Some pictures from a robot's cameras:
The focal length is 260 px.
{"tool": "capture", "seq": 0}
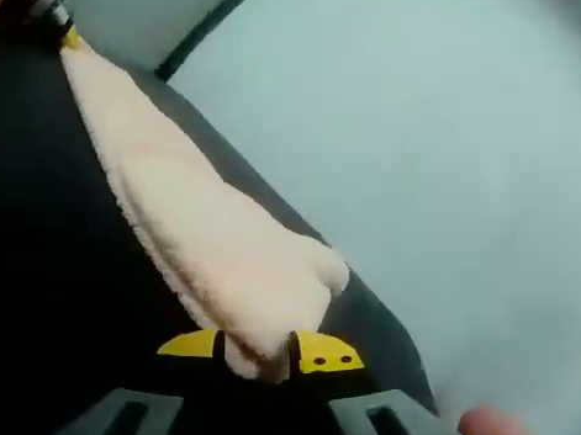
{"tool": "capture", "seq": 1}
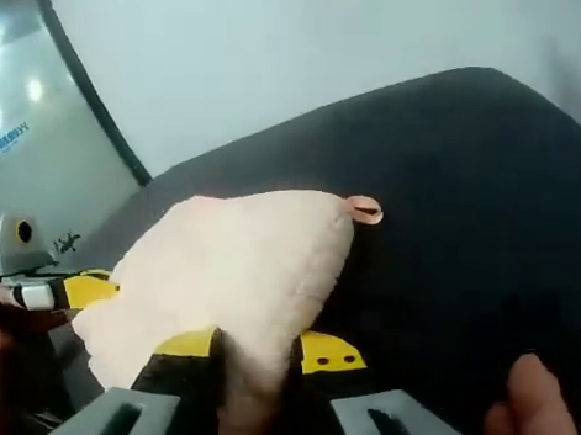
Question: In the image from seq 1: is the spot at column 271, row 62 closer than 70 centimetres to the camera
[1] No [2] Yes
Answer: 2

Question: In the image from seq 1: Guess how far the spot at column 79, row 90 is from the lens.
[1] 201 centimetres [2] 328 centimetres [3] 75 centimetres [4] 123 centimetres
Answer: 3

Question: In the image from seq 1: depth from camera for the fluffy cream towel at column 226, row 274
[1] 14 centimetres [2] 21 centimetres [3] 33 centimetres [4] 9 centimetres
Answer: 1

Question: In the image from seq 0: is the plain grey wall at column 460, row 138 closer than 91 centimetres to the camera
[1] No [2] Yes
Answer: 2

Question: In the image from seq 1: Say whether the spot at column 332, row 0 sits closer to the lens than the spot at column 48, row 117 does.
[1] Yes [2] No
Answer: 1

